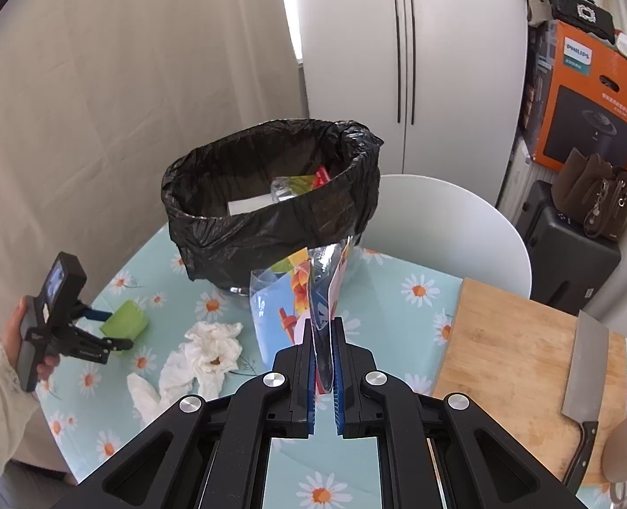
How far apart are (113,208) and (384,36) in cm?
114.9

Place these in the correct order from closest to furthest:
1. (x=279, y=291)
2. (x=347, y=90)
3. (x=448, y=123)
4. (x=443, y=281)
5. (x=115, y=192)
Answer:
(x=279, y=291) → (x=443, y=281) → (x=115, y=192) → (x=448, y=123) → (x=347, y=90)

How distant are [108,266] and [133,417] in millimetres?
525

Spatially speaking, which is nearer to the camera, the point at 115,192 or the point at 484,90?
the point at 115,192

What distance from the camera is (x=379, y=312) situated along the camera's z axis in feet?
1.115

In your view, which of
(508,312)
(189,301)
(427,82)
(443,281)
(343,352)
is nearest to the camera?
(343,352)

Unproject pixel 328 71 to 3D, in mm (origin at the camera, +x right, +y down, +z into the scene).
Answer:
(68, -848, 1042)

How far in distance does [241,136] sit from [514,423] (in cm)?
52.5

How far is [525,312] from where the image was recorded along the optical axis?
28.0cm

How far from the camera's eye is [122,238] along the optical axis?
634 millimetres

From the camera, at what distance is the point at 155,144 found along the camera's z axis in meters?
0.639

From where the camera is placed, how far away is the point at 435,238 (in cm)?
42.9

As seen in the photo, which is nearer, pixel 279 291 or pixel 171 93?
pixel 279 291

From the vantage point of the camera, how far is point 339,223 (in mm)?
251

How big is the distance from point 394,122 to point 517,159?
1.880 ft

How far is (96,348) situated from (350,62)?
1280 mm

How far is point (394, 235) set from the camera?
0.459 metres

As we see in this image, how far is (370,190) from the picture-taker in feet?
0.860

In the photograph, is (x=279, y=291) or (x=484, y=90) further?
(x=484, y=90)

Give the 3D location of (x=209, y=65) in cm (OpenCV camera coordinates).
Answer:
(-34.1, -62.0, 67.3)

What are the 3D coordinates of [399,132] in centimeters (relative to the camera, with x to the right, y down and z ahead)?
(39.4, -56.1, 110.9)

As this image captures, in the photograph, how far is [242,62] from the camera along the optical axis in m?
0.779

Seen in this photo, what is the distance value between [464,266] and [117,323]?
57.2 cm
